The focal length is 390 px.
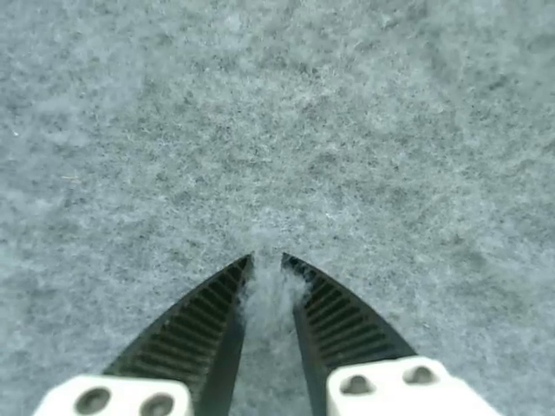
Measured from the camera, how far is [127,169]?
139 mm

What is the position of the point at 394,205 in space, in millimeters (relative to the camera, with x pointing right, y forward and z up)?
(40, 134, 1)

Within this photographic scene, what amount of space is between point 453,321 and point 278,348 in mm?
59

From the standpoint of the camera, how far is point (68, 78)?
142mm

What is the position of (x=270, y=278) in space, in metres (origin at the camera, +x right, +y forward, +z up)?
(-0.003, 0.132, -0.024)

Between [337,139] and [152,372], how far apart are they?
0.093 meters

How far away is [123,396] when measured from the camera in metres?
0.072

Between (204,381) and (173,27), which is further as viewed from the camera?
(173,27)

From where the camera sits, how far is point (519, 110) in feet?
0.441

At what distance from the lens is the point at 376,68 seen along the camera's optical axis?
0.138 meters

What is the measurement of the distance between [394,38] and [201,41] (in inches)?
2.68

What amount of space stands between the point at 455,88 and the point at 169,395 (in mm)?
128

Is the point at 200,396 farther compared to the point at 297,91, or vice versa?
the point at 297,91

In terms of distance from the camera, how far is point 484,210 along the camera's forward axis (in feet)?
0.437

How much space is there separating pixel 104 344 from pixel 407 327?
0.338ft

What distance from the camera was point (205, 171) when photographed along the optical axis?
13.8cm

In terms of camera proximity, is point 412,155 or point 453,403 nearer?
point 453,403

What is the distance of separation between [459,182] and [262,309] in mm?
79

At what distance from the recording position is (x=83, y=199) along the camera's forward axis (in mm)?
139

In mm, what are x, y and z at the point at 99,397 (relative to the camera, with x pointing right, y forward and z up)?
(-34, 74, -36)

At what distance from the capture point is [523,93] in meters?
0.135
